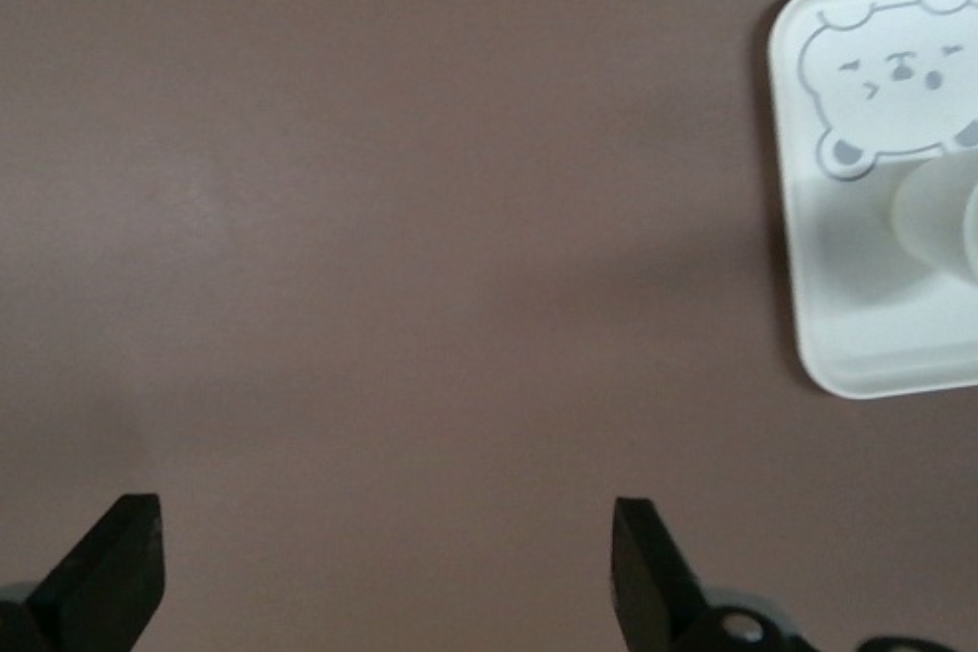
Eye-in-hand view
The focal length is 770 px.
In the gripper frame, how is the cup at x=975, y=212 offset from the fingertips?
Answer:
9.7 in right, 2.5 in up, 6.8 in forward
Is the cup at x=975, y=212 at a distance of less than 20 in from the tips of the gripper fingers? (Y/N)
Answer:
Y
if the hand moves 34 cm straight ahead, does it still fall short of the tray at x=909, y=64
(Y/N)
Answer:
N
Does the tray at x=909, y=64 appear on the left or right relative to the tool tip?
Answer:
right
